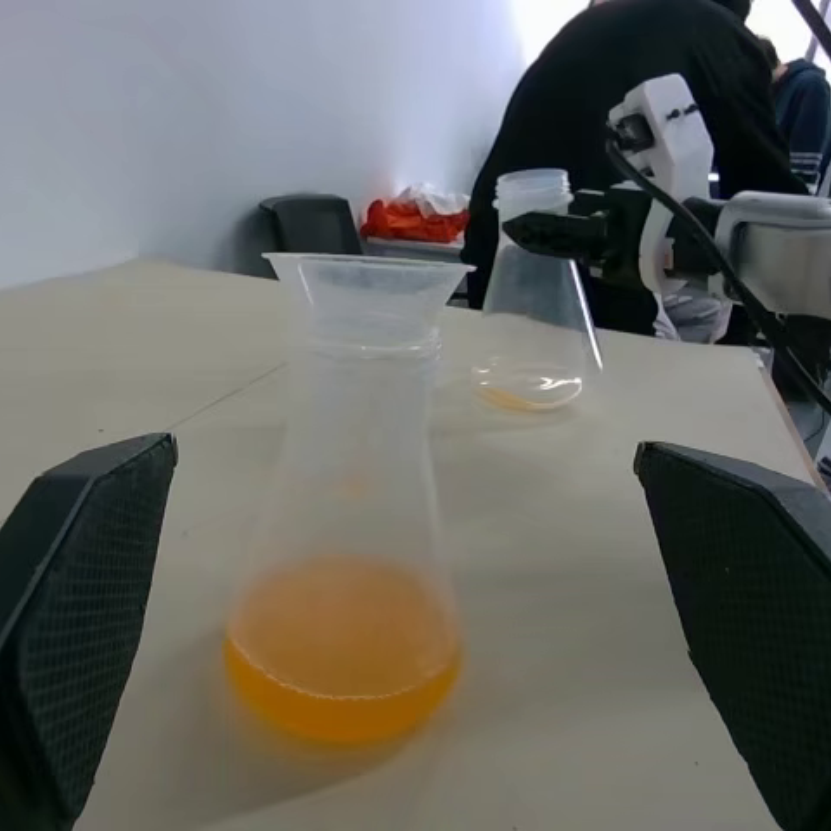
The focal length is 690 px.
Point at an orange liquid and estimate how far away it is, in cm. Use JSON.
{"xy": [385, 667], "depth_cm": 23.2}
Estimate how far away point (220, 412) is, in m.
0.471
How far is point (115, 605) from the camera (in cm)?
7.5
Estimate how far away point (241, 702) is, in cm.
22.8
